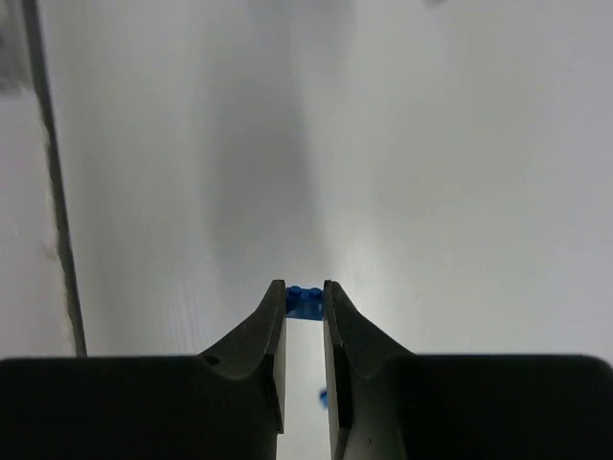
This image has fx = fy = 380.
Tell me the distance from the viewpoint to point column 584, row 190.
Maybe 0.301 m.
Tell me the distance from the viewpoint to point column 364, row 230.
Maybe 0.299 m.
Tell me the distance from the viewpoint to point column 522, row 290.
Maybe 0.304 m.
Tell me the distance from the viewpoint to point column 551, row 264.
Maybe 0.304 m.
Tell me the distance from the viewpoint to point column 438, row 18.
Maybe 0.292 m.
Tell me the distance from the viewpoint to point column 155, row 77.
Maybe 0.289 m.
